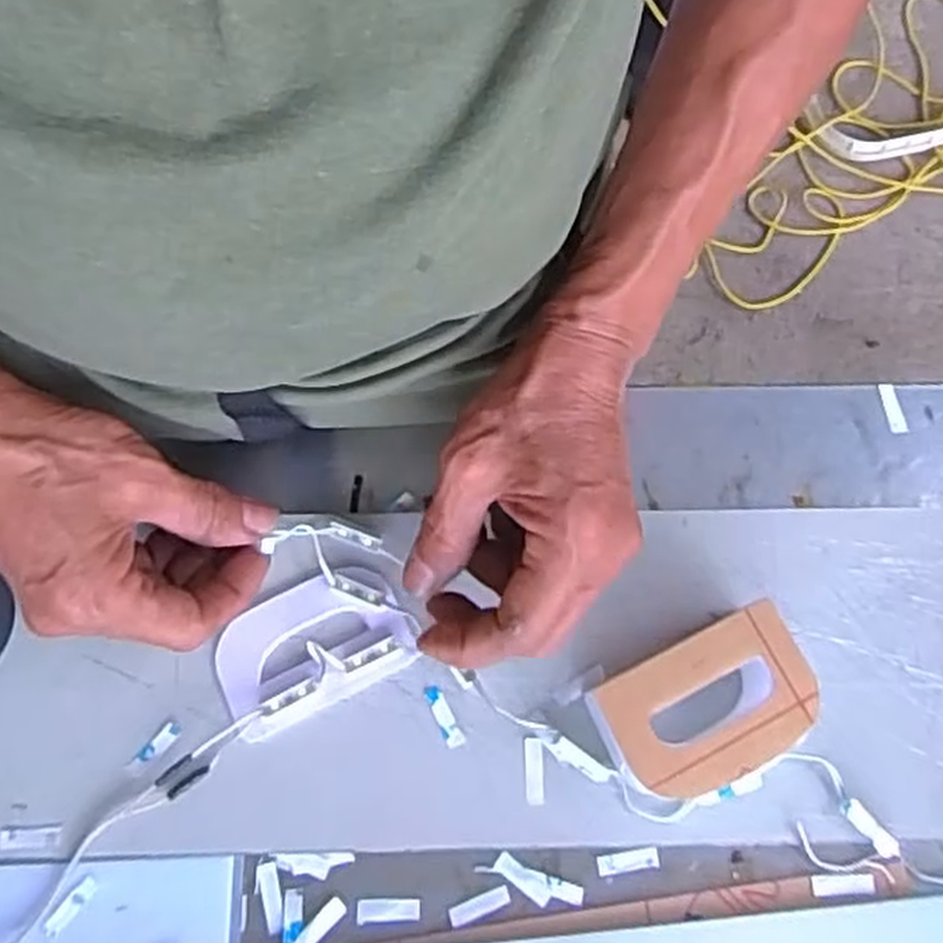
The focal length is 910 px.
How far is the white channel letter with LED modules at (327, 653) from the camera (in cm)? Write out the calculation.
Opposite edges: (219, 693), (397, 601)
True size: about 8.7 cm
Apparent size = sqrt((397 - 219)^2 + (693 - 601)^2) = 200 px
Distance from the camera = focal length * true size / apparent size = 910 * 8.7 / 200 = 39.6 cm
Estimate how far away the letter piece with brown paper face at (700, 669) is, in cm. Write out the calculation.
Opposite edges: (613, 760), (805, 657)
True size: about 8.9 cm
Apparent size = sqrt((805 - 613)^2 + (760 - 657)^2) = 218 px
Distance from the camera = focal length * true size / apparent size = 910 * 8.9 / 218 = 37.2 cm
